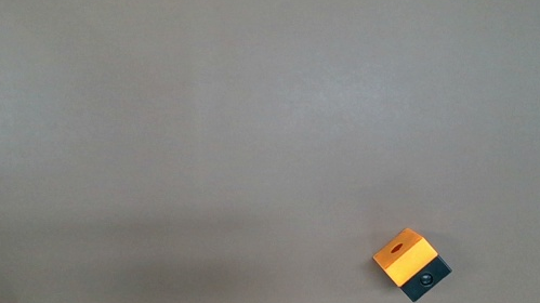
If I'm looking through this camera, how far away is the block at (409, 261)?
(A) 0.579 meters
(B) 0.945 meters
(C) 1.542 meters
A
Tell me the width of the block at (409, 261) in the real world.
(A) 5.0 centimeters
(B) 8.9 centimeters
B
